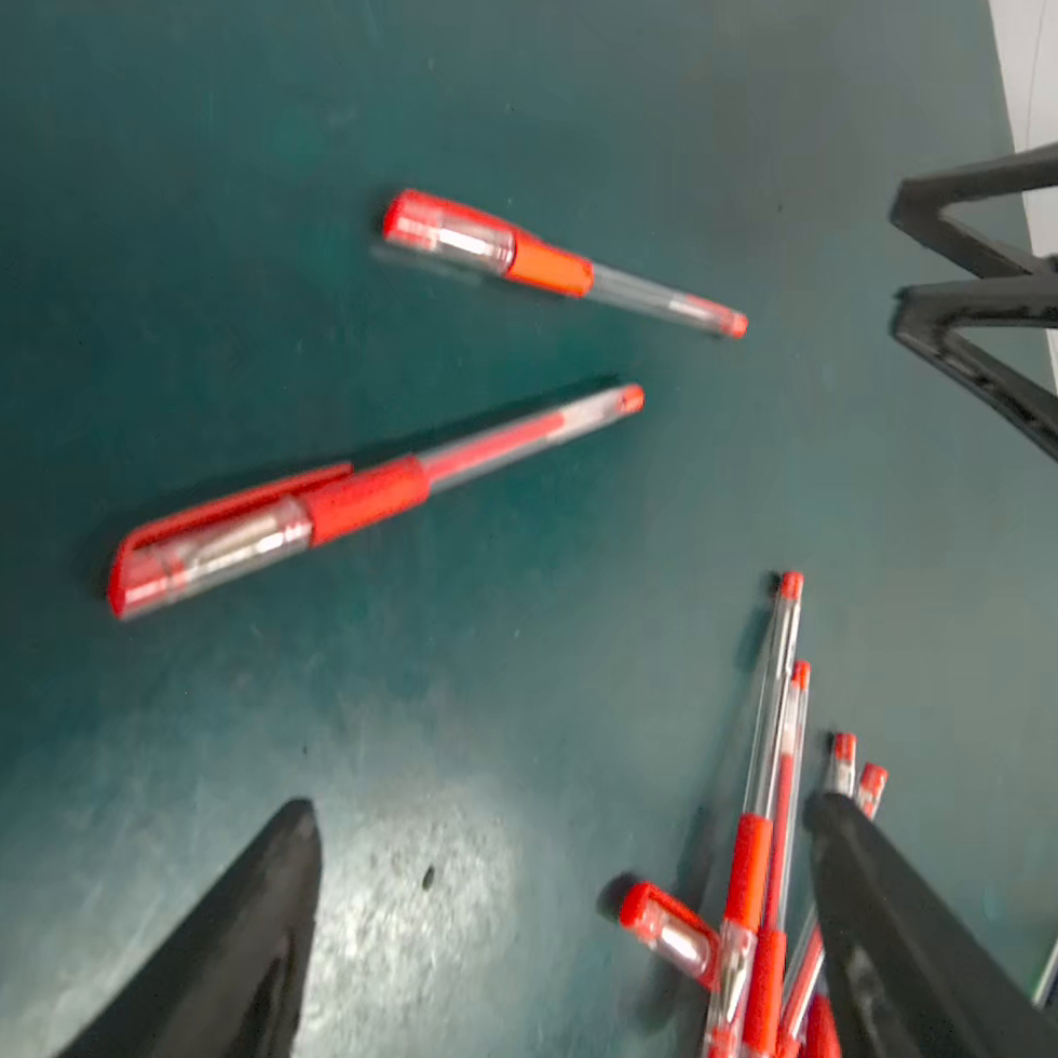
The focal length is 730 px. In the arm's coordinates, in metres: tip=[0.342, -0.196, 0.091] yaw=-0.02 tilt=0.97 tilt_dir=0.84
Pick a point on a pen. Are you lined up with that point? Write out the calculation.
Pen: pixel (203, 547)
Spot straight below the gripper: (304, 753)
Error right in the picture ≈ -0.026 m
Error up in the picture ≈ 0.038 m
Picture right, in the arm's axes = (cos(yaw), sin(yaw)) = (cos(-0.02), sin(-0.02)) = (1.000, -0.020)
Picture up, in the arm's axes = (-sin(yaw), cos(yaw)) = (0.020, 1.000)
Move = error right × picture right + error up × picture up = -0.026 × (1.000, -0.020) + 0.038 × (0.020, 1.000) = (-0.025, 0.039) m
Target = tip + move = (0.342, -0.196) + (-0.025, 0.039) = (0.317, -0.157) m
Length of the move = √((-0.025)² + 0.039²) = 0.046 m
Lined up (within 0.02 m)? 0.046 ≥ 0.02, so no
